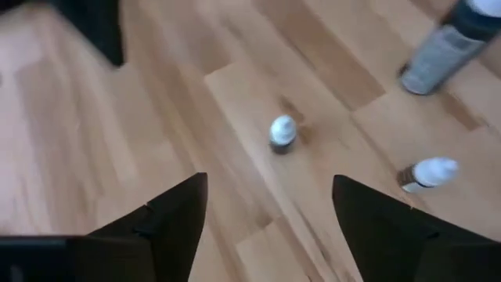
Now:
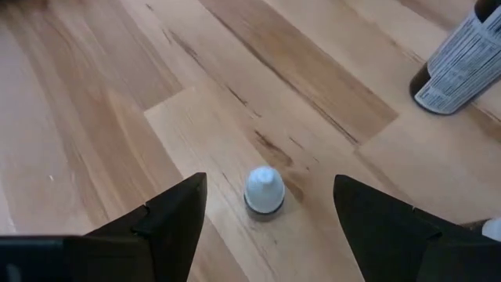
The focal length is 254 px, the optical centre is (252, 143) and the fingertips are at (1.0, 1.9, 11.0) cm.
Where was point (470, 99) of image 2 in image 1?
[437, 85]
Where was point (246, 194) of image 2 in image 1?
[272, 133]
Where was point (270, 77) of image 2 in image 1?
[294, 56]
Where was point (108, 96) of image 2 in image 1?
[177, 66]
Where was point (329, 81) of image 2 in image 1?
[339, 62]
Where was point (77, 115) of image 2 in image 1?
[158, 78]
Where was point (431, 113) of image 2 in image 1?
[410, 93]
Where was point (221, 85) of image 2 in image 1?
[259, 61]
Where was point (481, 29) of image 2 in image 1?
[439, 38]
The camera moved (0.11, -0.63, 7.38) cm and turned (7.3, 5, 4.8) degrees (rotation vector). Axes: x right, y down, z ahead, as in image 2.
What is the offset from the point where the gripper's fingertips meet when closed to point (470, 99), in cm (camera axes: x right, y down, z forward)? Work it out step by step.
Same point in image 1: (437, 85)
Lens distortion: small
Corrected for the turn = (437, 85) rotated by (-7.3, -5, -4.8) degrees = (398, 107)
Shift in x = 398 − 470 = -72 px
Pixels from centre = 398 − 252 = 146 px
Depth = (focal length × move right − pixels from centre × move ahead) / shift = (254 × 0.11 − 146 × 7.38) / (-72) = (27.94 − 1077.48) / (-72) = -1049.54 / (-72) = 14.6 cm
Right of the camera ≈ 12.7 cm
Down from the camera ≈ -2.5 cm
Offset = (right, down, depth) − fingertips = (12.7, -2.5, 14.6) − (1.0, 1.9, 11.0) = (11.7, -4.4, 3.6) cm
Between the fingers? no
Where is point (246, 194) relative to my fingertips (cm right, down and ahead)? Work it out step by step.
Same point in image 1: (272, 133)
Lens distortion: small
Corrected for the turn = (272, 133) rotated by (-7.3, -5, -4.8) degrees = (250, 165)
Shift in y = 165 − 194 = -29 px
Pixels from centre = 165 − 143 = 22 px
Depth = (focal length × move down − pixels from centre × move ahead) / shift = (254 × (-0.63) − 22 × 7.38) / (-29) = (-160.02 − 162.36) / (-29) = -322.38 / (-29) = 11.1 cm
Right of the camera = (x − centre x) × depth / focal length = (246 − 252) × 11.1 / 254 = -0.3 cm
Down from the camera = (y − centre y) × depth / focal length = (194 − 143) × 11.1 / 254 = 2.2 cm
Offset = (right, down, depth) − fingertips = (-0.3, 2.2, 11.1) − (1.0, 1.9, 11.0) = (-1.3, 0.3, 0.1) cm
Between the fingers? yes
